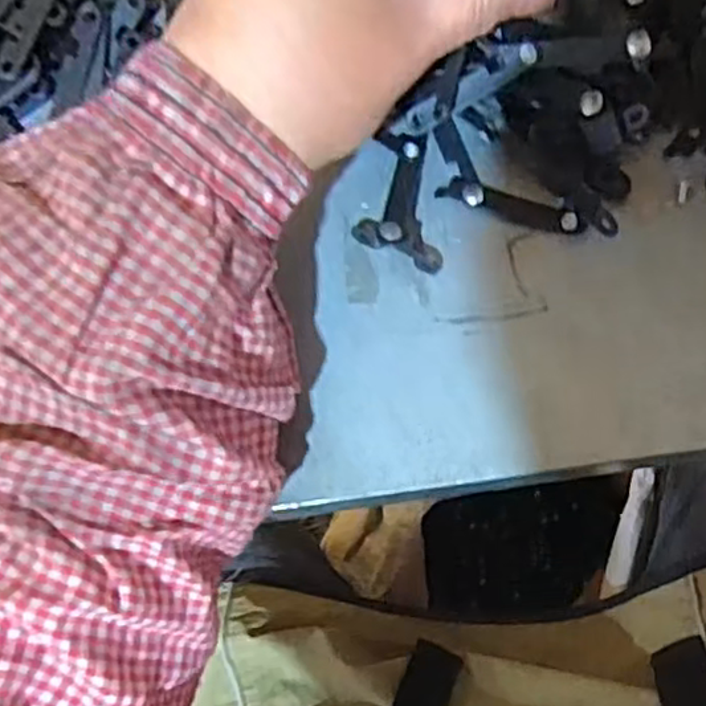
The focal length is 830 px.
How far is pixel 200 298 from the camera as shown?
248 millimetres

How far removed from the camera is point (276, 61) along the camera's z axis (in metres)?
0.259

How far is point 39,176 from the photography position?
0.883 feet

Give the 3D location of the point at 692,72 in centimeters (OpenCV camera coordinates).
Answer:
(12.5, -9.9, 31.4)

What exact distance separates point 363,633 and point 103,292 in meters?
0.324

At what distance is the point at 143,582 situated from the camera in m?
0.258

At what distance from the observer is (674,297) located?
297 mm

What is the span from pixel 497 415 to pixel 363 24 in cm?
12.6

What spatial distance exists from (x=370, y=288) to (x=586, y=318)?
0.265ft

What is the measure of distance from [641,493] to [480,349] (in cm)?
30.0

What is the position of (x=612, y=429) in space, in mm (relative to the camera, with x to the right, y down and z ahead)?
(94, 27, 289)

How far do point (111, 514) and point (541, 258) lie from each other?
0.172 m

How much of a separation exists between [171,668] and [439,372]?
0.139 m

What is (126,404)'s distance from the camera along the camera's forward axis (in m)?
0.241

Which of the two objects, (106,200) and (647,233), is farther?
(647,233)

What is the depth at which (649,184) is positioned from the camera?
12.27 inches

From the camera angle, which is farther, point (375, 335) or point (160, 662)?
point (375, 335)

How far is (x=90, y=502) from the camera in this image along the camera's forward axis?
25.7cm

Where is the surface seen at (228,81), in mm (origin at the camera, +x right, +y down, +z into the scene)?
(-31, -70, 260)

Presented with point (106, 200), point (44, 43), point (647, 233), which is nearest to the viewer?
point (106, 200)

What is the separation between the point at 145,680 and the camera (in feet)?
0.855

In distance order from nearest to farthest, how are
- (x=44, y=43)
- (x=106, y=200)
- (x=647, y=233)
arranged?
(x=106, y=200), (x=647, y=233), (x=44, y=43)
